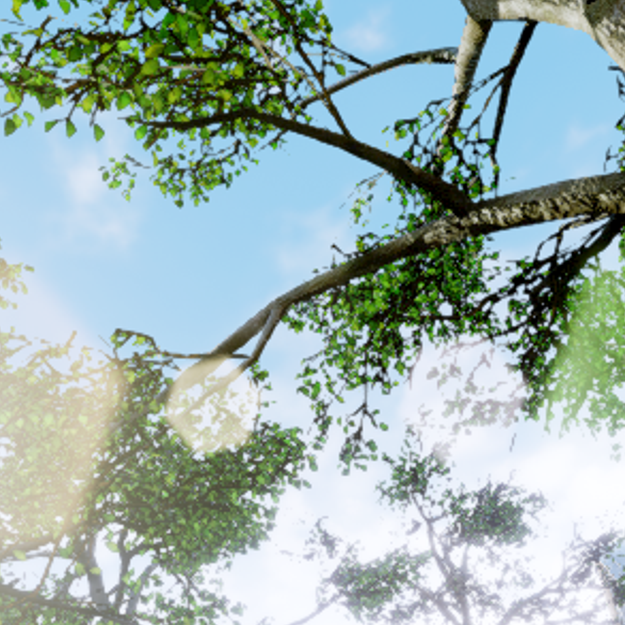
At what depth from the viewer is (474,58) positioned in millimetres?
8495

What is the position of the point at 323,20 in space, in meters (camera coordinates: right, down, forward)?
(0.08, -1.97, 5.04)

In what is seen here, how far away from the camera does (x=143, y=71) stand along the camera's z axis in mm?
4880

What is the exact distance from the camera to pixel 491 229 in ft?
18.7

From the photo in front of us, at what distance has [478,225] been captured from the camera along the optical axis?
18.9 feet

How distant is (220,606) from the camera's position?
9728 millimetres

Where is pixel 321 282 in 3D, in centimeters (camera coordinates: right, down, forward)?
(9, -26, 727)

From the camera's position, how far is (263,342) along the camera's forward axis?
744cm

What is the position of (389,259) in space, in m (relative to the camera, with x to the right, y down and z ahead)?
(0.74, -0.46, 6.70)

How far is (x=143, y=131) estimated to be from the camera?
5709 millimetres

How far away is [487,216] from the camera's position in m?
5.64

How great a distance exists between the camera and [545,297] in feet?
21.7
